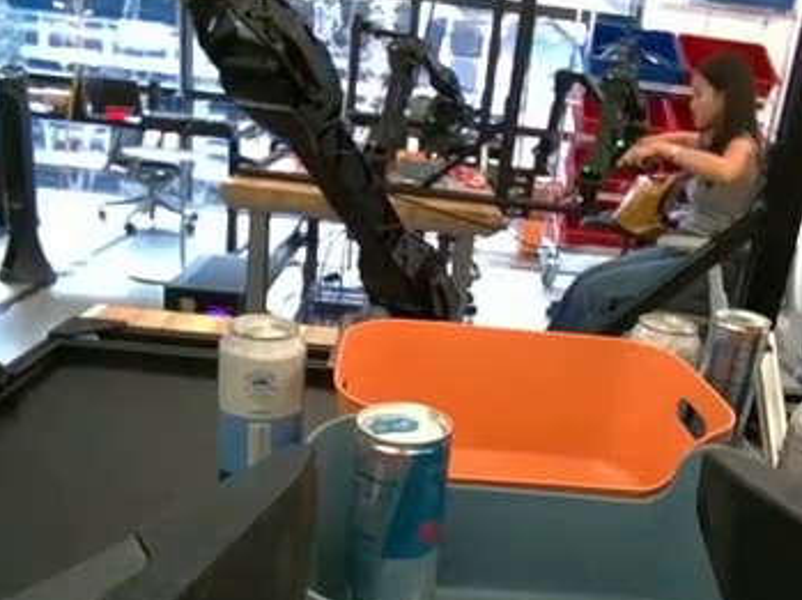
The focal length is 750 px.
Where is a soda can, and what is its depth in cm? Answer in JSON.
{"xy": [403, 431], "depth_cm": 39.8}
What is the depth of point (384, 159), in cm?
214.6
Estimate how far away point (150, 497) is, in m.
0.560
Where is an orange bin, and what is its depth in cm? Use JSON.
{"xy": [561, 403], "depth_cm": 66.1}
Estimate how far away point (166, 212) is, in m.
3.869
